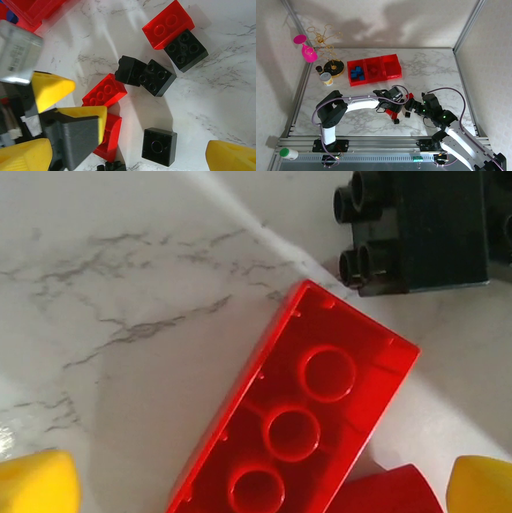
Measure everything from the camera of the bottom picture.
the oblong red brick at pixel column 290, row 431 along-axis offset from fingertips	1.3 centimeters
